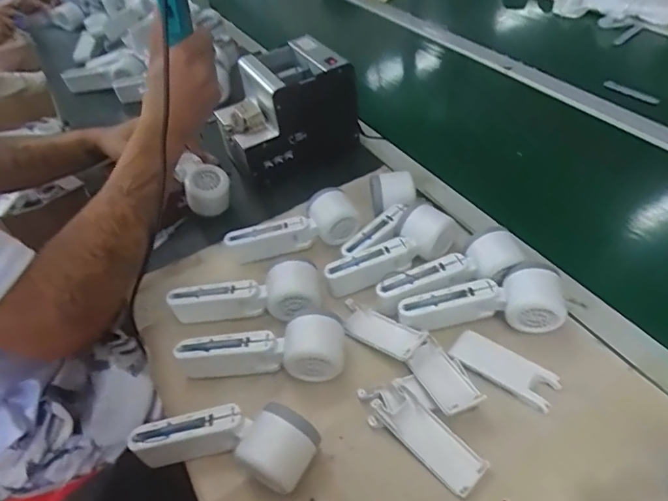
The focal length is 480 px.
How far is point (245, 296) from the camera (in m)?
0.504
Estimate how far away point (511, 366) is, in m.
0.460
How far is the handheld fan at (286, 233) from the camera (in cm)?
59.9
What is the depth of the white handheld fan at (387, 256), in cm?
55.8
